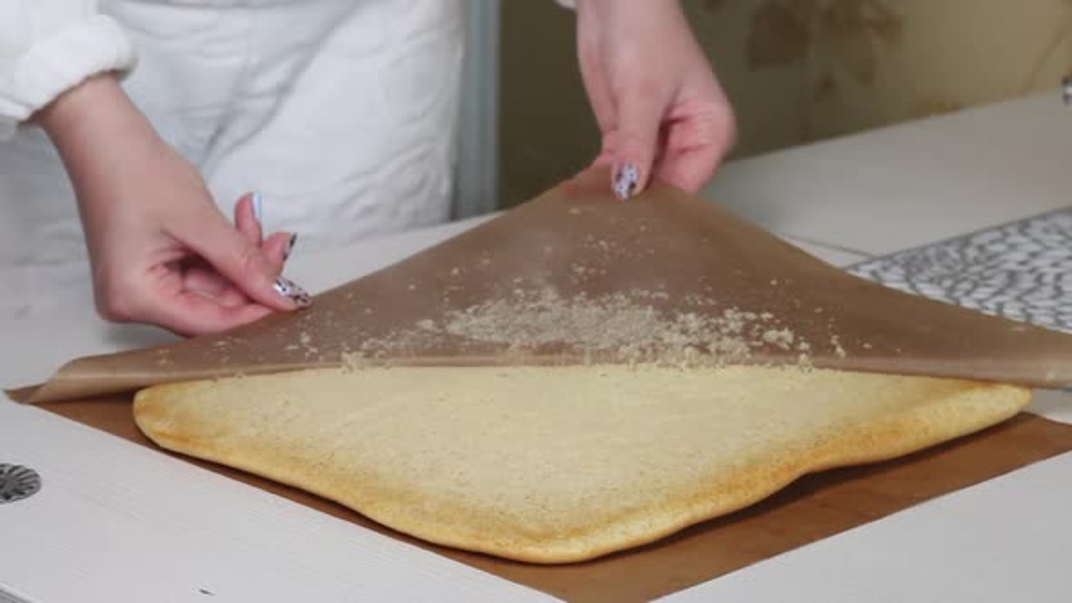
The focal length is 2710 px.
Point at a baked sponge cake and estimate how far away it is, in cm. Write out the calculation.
Pixel: (556, 445)
Opposite edges: (164, 445), (1029, 395)
Size in the image = sqrt((1029 - 164)^2 + (445 - 395)^2) = 866 px
Real size ≈ 46.0 cm
Distance = focal length * real size / size in the image = 2710 * 46.0 / 866 = 143.9 cm
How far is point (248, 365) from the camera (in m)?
1.535
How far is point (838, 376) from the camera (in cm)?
150.9
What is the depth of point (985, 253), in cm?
183.4
